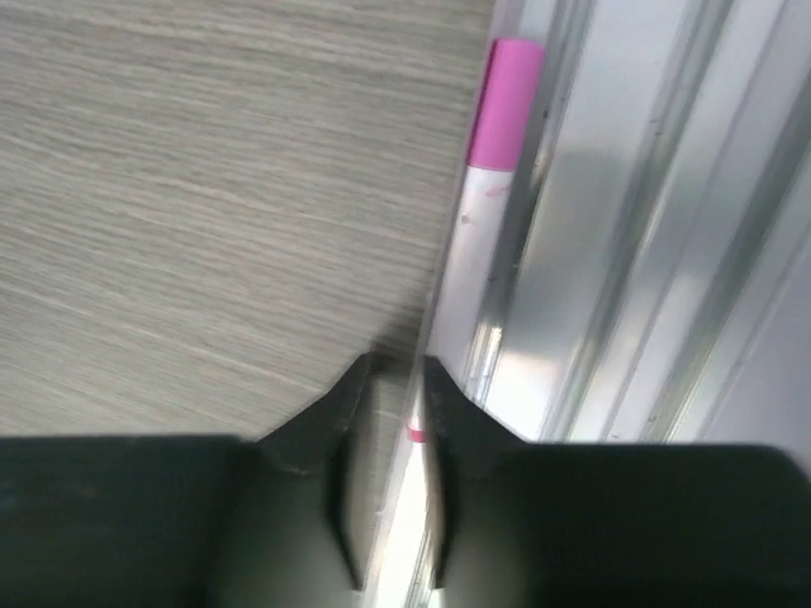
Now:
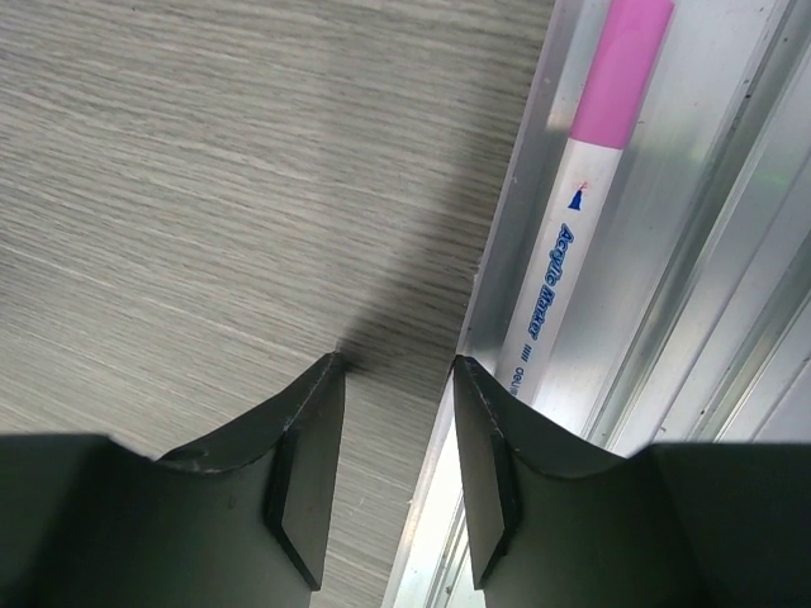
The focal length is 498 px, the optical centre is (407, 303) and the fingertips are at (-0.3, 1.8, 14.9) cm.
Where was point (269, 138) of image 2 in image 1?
[238, 174]
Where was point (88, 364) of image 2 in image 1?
[64, 391]
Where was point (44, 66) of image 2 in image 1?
[31, 112]
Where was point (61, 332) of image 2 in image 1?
[38, 361]
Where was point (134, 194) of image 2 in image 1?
[114, 227]
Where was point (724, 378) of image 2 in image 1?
[664, 382]
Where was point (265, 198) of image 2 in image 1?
[236, 228]
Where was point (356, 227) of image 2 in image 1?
[321, 253]
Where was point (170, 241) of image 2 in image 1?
[147, 270]
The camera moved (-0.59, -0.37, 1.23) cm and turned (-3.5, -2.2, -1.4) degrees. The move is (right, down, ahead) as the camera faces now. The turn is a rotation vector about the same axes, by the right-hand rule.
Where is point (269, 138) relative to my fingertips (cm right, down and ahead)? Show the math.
In image 1: (238, 174)
Lens distortion: small
Corrected for the turn = (238, 174) rotated by (3.5, 2.2, 1.4) degrees = (260, 139)
Parallax in x = 260 - 269 = -9 px, too small to triangulate
Depth by eye ≈ 13.0 cm
Right of the camera = (x - centre x) × depth / focal length = (269 - 407) × 13.0 / 498 = -3.6 cm
Down from the camera = (y - centre y) × depth / focal length = (138 - 303) × 13.0 / 498 = -4.3 cm
Offset = (right, down, depth) - fingertips = (-3.6, -4.3, 13.0) - (-0.3, 1.8, 14.9) = (-3.3, -6.1, -1.9) cm
If I closed now, would that point be between the fingertips? no
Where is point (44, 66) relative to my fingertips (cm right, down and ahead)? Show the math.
In image 1: (31, 112)
Lens distortion: small, but the parallax is too slight for a reliable depth
Depth by eye ≈ 14.4 cm
Right of the camera ≈ -10.6 cm
Down from the camera ≈ -7.0 cm
Offset = (right, down, depth) - fingertips = (-10.6, -7.0, 14.4) - (-0.3, 1.8, 14.9) = (-10.3, -8.8, -0.5) cm
If I closed now, would that point be between the fingertips? no
